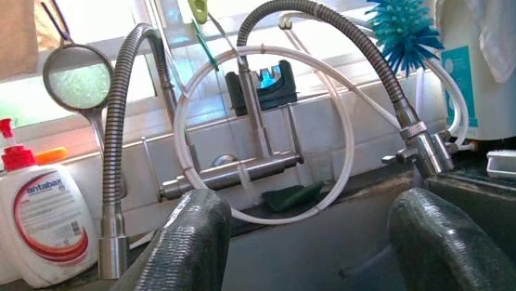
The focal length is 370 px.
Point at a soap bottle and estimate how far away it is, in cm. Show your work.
Position in the image: (45, 231)
Edges: (5, 147), (69, 278)
Span in pixels = sqrt((69 - 5)^2 + (278 - 147)^2) = 146 px
Real span: about 16.1 cm
Depth = focal length * real span / span in pixels = 370 * 16.1 / 146 = 40.8 cm
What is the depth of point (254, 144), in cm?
46.8
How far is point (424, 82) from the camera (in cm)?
53.3
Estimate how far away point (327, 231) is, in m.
0.48
